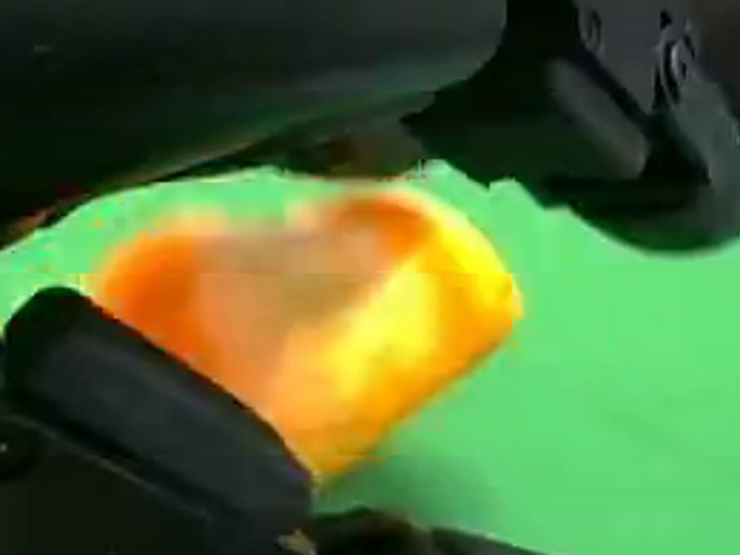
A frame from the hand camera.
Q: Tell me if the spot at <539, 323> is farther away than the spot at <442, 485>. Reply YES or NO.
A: YES.
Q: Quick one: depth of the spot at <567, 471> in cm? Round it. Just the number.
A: 30
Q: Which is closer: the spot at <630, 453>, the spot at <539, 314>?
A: spot at <630, 453>
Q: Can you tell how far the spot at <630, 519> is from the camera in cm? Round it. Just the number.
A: 29
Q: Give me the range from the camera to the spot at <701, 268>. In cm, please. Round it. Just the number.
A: 46
